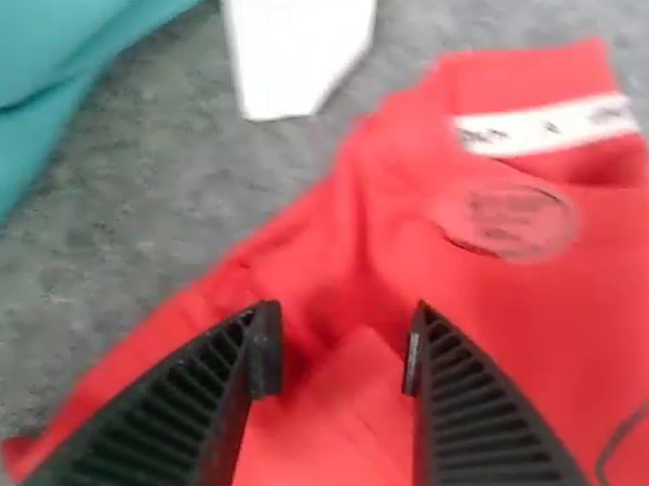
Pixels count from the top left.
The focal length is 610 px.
Need the camera-distance difference: the spot at pixel [62, 385] minus the spot at pixel [186, 475]. Round it. -> 3 inches.
How far into the scene is the spot at pixel [27, 116], counting from the camera? Round it. -> 6 inches.
Is it more than 10 inches from the camera to the spot at pixel [532, 172]? Reply YES or NO. -> NO.
Work out how far the spot at pixel [555, 74] is from the camera's viewpoint. Round it. -> 6 inches.
Estimate the camera's range to the spot at pixel [83, 61]. Round it. -> 5 inches.
Please give distance of the spot at pixel [27, 116] from the spot at pixel [15, 4]. Round it. -> 1 inch.
